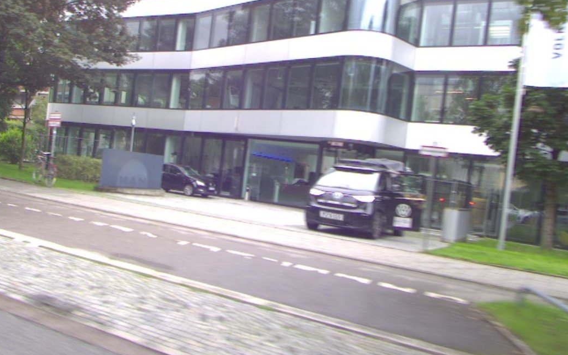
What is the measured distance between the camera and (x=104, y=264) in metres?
7.78

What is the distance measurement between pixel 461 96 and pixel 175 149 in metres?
16.0

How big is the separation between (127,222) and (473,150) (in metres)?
16.8

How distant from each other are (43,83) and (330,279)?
735 inches

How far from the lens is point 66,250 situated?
8225 mm

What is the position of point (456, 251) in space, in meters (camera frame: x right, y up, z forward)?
(4.17, -1.74, 13.64)

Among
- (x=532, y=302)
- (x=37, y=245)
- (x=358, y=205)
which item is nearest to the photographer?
(x=532, y=302)

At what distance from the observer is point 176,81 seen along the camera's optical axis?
3148 cm

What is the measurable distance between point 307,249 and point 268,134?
16.1 metres

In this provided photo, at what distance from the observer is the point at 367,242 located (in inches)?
503

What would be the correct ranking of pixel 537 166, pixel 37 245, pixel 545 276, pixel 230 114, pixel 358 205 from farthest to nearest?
pixel 230 114 → pixel 537 166 → pixel 358 205 → pixel 545 276 → pixel 37 245

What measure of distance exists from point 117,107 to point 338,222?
22.7 metres

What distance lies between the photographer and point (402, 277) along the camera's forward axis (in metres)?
9.00

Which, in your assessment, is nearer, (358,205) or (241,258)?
(241,258)

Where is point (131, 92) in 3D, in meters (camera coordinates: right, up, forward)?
(-11.48, 6.14, 39.75)

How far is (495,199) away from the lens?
26.1 m

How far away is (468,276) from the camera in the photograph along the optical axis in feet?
31.4

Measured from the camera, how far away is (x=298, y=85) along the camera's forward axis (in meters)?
29.7

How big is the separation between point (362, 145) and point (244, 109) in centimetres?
636

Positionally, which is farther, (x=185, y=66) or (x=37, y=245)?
(x=185, y=66)

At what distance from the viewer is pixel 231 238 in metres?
11.0

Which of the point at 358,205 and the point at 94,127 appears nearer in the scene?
the point at 358,205

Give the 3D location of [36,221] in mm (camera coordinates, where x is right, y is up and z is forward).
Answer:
(-4952, -852, 10450)
